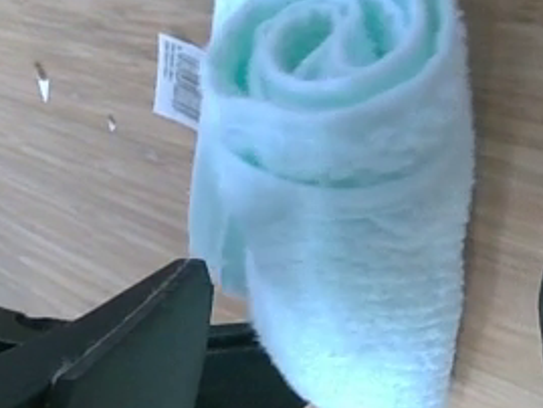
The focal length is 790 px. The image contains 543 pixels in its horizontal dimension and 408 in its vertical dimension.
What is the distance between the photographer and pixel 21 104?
0.359 meters

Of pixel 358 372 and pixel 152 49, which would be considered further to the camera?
pixel 152 49

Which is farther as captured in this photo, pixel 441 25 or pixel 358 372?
pixel 358 372

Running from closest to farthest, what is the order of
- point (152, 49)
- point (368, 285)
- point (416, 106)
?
point (416, 106)
point (368, 285)
point (152, 49)

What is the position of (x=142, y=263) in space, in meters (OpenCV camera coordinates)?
(-0.051, 0.024, 0.333)

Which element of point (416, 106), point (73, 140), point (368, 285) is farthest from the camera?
point (73, 140)

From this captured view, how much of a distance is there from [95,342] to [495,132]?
112 millimetres

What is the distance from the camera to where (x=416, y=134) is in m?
0.159

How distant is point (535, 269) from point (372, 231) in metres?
0.047

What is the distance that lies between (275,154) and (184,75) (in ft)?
0.342

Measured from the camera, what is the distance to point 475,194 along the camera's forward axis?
0.193 m

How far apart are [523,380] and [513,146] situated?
0.066 meters

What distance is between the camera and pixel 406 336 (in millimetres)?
188

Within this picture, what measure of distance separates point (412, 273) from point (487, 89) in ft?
0.151

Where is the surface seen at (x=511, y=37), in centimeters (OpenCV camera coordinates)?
(5.3, -3.7, 16.9)

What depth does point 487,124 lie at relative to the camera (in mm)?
182

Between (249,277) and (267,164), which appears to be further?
(249,277)

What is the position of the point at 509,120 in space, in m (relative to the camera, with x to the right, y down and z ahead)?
(0.055, -0.019, 0.177)

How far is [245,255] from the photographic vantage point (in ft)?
0.637

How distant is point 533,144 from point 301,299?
0.064m

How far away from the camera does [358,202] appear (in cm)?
16.7

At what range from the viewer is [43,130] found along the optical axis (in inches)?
13.92

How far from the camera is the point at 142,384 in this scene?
0.114 meters
